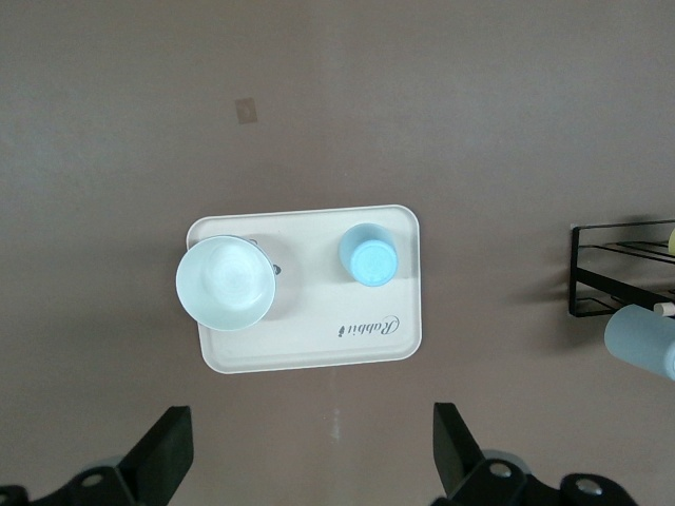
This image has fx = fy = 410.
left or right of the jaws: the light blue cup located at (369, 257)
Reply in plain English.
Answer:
Right!
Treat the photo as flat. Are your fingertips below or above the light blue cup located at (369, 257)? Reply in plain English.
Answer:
In the photo, the fingertips are below the light blue cup located at (369, 257).
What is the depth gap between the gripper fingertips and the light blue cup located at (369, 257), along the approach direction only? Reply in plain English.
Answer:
Roughly 0.276 m ahead of the tips.
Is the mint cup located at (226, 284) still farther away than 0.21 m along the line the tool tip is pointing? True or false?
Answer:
True.
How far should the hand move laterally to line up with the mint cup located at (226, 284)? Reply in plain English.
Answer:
Looks like 0.140 m left.
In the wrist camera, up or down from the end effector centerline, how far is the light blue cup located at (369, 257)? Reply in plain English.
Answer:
0.038 m up relative to the gripper axis.
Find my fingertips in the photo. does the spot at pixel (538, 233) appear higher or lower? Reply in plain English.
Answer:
In the photo, the spot at pixel (538, 233) appears higher than the fingertips.
